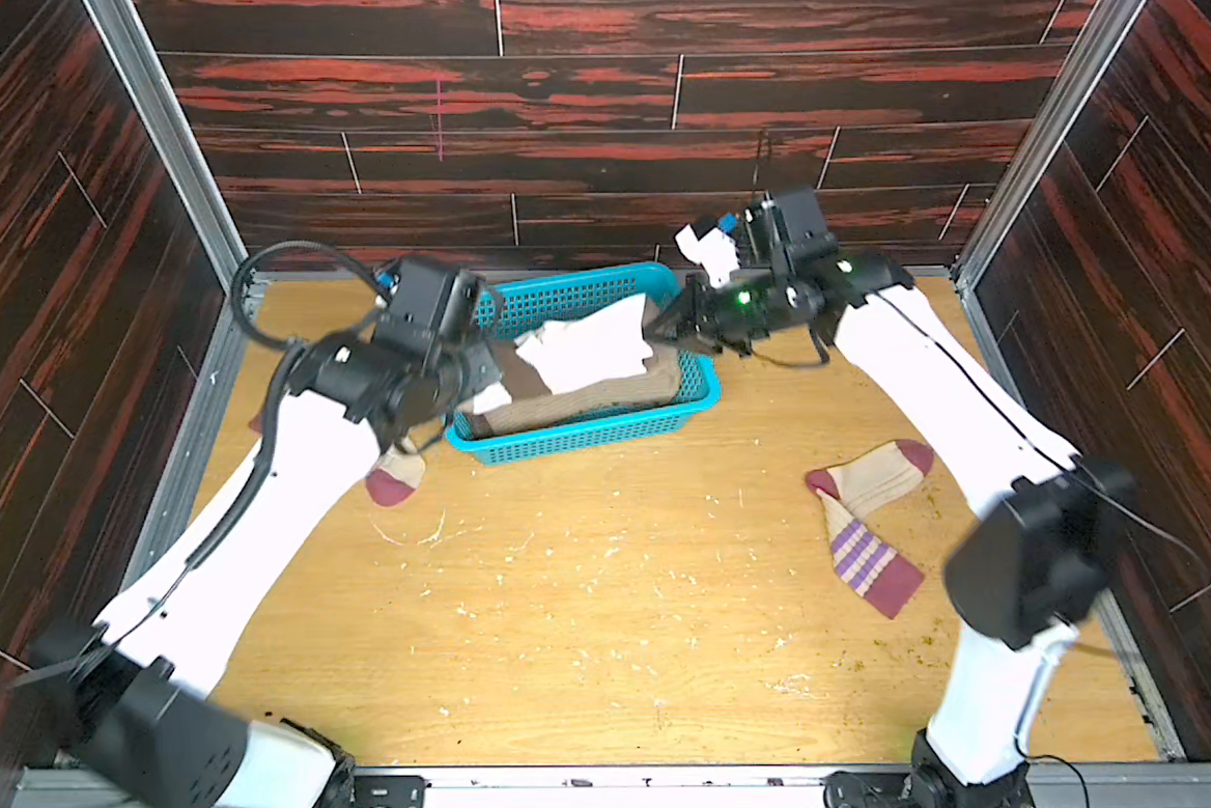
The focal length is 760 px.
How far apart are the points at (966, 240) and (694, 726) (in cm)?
86.0
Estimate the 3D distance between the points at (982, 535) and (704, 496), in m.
0.491
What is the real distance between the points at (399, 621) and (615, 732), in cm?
27.6
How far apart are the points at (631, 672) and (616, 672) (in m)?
0.017
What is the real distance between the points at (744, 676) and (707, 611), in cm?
7.9
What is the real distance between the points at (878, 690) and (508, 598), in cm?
42.6
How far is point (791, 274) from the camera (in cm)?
66.3
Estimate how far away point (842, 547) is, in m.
0.919
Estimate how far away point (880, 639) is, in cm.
86.7
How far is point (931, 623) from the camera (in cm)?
88.3
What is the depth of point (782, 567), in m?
0.922
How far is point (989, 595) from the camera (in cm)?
51.6
